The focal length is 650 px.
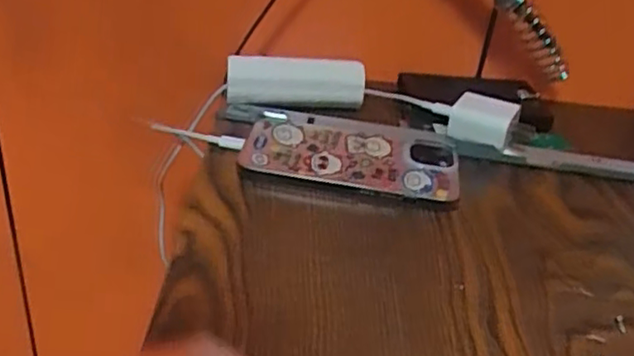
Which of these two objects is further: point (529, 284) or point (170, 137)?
point (170, 137)

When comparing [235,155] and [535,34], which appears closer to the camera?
[235,155]

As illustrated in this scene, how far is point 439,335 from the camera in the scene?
31.2 cm

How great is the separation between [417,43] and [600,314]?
30.6 cm

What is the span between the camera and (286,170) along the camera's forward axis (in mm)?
397

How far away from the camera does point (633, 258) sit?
376mm

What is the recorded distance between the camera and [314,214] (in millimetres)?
392

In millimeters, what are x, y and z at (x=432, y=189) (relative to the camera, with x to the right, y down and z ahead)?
(70, 7, 395)

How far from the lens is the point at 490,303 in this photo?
0.33 meters

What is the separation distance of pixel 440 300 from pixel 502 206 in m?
0.10

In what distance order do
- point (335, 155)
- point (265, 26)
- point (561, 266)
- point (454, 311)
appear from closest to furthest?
point (454, 311), point (561, 266), point (335, 155), point (265, 26)

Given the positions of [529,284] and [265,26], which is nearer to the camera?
[529,284]

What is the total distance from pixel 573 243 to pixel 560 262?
0.068 feet

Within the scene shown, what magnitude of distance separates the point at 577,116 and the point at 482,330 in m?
0.27

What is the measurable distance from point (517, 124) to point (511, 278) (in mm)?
128

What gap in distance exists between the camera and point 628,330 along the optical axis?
1.064 ft

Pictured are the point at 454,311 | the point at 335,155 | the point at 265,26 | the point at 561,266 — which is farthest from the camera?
the point at 265,26

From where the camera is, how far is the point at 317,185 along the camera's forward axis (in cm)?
39.7

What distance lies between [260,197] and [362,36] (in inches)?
7.87

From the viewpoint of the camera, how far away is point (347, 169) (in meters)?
0.40

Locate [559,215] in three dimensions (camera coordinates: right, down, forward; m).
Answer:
(0.151, 0.023, 0.404)

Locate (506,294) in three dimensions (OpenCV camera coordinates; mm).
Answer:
(99, 61, 341)

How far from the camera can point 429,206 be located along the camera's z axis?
389 mm
